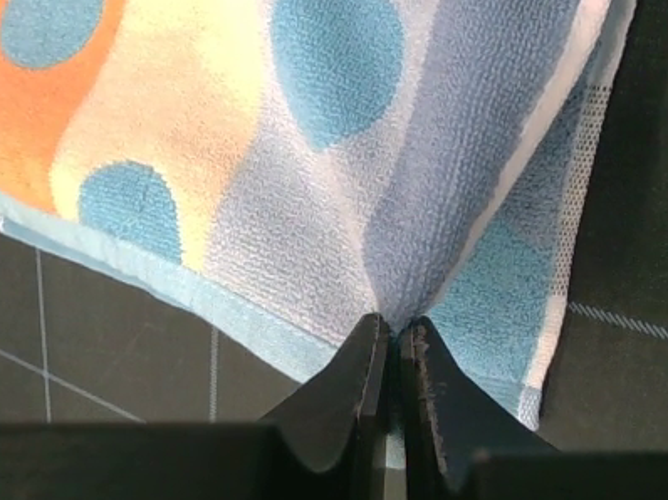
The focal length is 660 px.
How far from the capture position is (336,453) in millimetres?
73

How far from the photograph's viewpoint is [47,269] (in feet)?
1.01

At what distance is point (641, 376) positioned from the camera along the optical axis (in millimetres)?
173

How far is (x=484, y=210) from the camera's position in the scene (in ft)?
0.49

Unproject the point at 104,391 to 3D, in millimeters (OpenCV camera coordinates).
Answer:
(-103, 64, 309)

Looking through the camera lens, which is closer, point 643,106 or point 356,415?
point 356,415

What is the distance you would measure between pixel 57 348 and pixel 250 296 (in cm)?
18.0

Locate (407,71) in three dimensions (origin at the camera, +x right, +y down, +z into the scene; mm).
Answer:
(18, -45, 164)

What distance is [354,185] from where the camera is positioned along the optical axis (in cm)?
16.8

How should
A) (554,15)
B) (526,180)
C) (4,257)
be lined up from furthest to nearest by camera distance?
(4,257) → (526,180) → (554,15)

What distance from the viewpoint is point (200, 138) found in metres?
0.19

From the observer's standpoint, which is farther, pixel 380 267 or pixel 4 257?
pixel 4 257

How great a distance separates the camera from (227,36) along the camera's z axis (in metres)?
0.19

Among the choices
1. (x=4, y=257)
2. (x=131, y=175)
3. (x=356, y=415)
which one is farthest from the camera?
(x=4, y=257)

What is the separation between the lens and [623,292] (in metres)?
0.17

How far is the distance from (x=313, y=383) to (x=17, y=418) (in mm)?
308

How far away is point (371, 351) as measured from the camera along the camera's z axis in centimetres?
11.9

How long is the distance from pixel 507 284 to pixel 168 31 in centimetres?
12.8

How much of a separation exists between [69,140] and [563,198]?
0.15 meters

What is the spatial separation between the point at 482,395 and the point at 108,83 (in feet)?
0.55

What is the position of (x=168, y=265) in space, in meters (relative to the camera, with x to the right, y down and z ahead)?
(-0.047, 0.005, 0.195)

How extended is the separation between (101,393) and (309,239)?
183 millimetres
